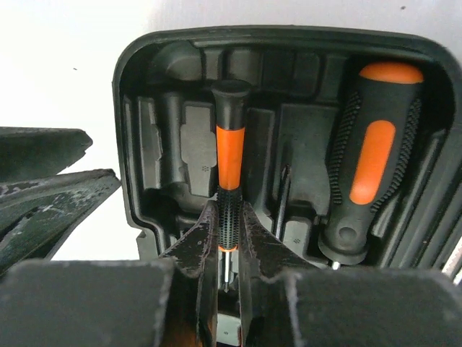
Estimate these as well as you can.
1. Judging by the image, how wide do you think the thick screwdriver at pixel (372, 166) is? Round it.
Around 3 cm across.
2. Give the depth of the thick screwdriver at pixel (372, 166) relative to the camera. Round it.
Approximately 11 cm.
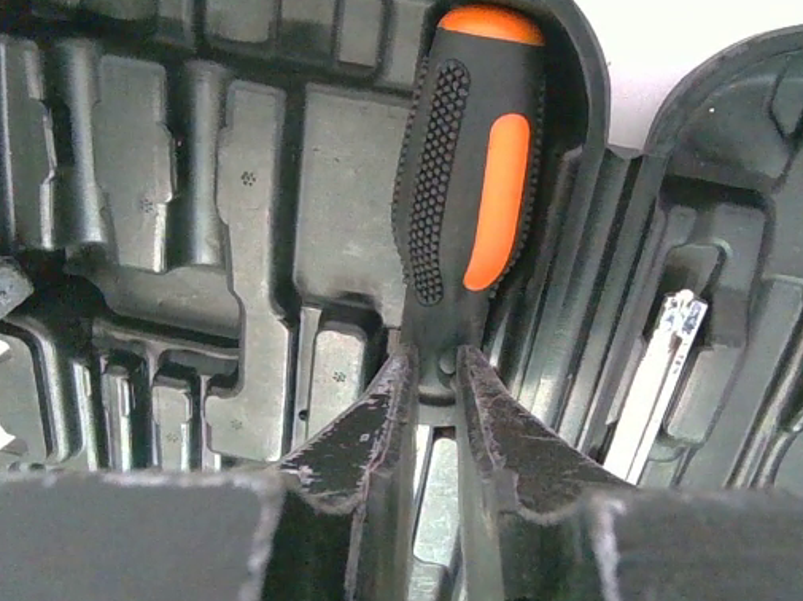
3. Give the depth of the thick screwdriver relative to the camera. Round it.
Approximately 13 cm.
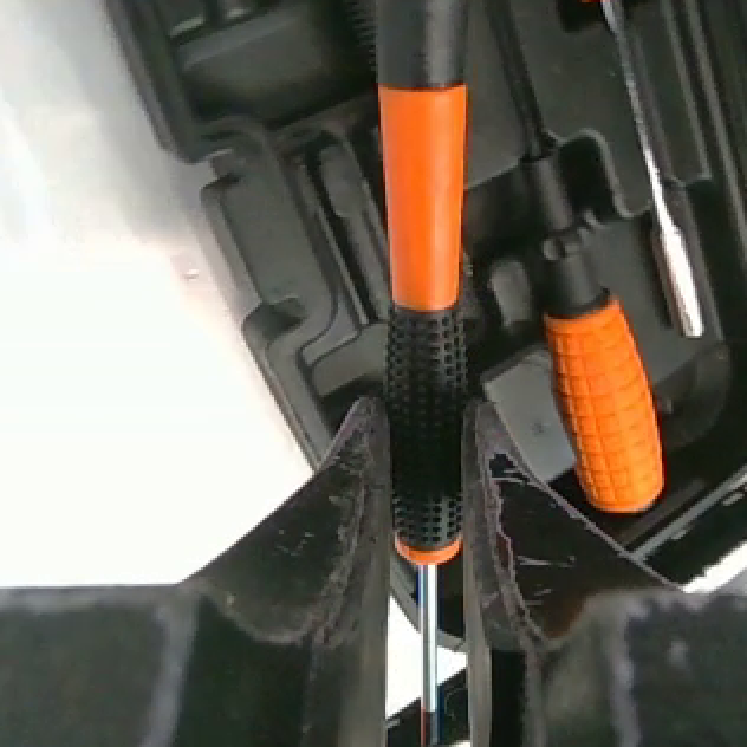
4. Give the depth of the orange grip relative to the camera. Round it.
Approximately 25 cm.
